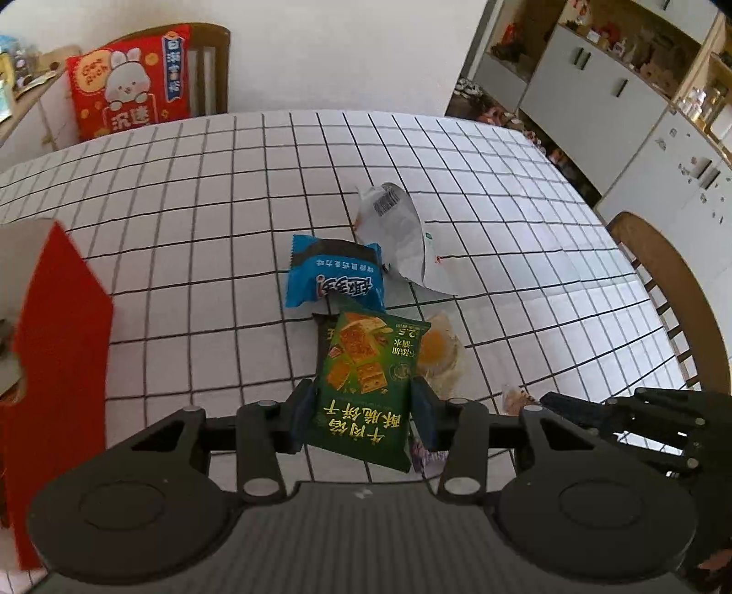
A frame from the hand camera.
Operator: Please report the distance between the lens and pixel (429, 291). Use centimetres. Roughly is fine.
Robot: 30
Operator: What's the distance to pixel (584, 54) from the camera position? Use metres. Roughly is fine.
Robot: 1.31
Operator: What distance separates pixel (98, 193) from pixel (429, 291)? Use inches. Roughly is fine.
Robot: 15
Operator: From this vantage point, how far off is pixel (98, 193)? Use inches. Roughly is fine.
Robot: 11
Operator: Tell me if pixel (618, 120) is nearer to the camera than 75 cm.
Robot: nope
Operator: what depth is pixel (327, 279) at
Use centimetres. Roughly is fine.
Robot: 24
